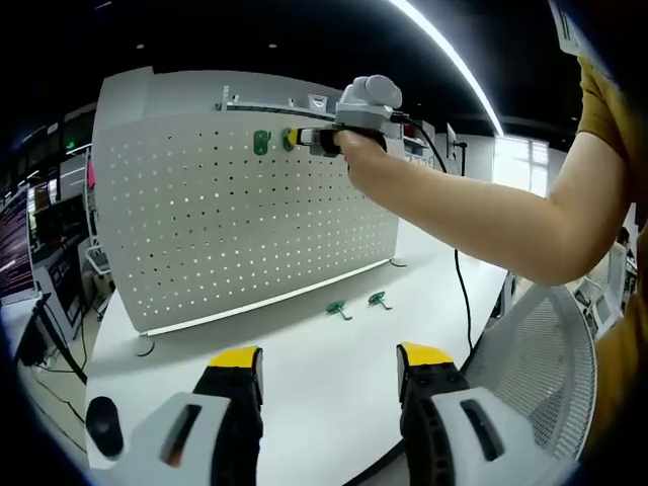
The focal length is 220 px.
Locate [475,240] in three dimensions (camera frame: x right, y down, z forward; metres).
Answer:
(0.142, -0.007, 0.172)

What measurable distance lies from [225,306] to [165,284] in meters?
0.13

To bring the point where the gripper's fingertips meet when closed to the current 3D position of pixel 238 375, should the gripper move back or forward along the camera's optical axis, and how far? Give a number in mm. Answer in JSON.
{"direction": "back", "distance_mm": 51}

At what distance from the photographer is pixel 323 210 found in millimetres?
443

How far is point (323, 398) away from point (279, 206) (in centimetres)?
32.2

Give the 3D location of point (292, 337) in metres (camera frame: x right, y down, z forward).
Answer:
(-0.061, 0.153, 0.337)

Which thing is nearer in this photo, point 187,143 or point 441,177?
point 441,177

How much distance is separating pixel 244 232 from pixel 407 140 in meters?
4.26

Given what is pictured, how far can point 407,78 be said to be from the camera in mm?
2489

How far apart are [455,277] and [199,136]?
68.4 centimetres

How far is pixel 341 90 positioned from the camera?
9.940 ft

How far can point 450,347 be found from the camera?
29.7 centimetres

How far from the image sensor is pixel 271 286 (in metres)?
0.42

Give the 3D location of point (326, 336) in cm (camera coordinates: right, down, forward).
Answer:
(-0.3, 15.2, 34.4)

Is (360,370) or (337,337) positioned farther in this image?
(337,337)

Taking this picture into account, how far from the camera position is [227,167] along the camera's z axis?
299 mm

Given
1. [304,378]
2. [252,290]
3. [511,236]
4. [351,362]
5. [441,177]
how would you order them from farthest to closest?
[252,290] → [351,362] → [304,378] → [441,177] → [511,236]

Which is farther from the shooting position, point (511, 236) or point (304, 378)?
point (304, 378)

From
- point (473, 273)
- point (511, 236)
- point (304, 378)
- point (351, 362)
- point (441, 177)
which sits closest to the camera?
point (511, 236)

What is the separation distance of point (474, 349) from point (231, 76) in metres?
3.41

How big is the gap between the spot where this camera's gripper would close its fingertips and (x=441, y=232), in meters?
0.15

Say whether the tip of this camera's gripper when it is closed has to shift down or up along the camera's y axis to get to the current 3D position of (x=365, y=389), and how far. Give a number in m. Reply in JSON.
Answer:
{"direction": "down", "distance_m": 0.140}

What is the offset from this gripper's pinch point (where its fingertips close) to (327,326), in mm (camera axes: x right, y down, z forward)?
(1, 92, 245)

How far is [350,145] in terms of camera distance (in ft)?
0.75

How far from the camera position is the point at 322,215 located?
44.5 centimetres

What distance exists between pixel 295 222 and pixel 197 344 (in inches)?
11.57

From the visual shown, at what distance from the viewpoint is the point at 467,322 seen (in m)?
0.35
